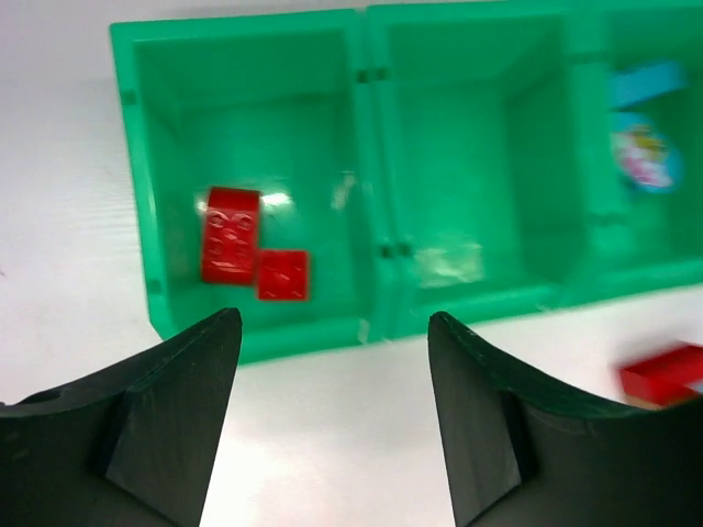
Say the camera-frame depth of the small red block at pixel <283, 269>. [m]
Approx. 0.261 meters.

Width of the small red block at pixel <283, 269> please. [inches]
Approx. 1.2 inches.

